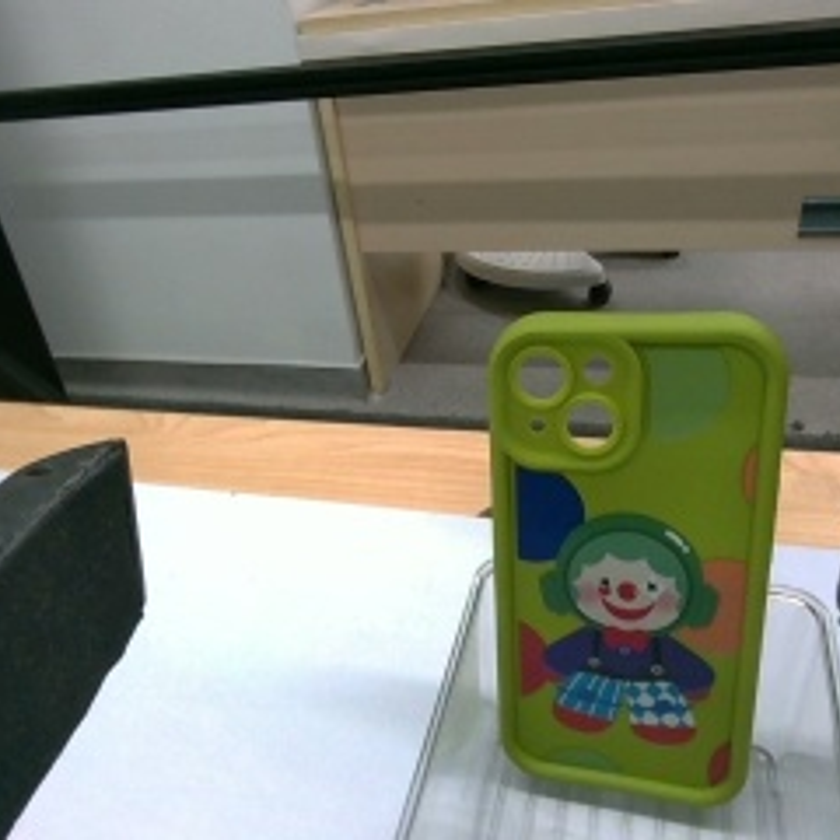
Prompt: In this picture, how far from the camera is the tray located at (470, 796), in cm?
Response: 25.3

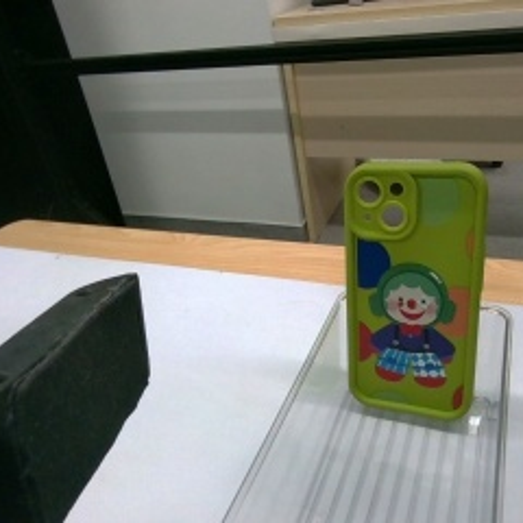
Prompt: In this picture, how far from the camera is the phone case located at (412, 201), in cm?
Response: 24.9

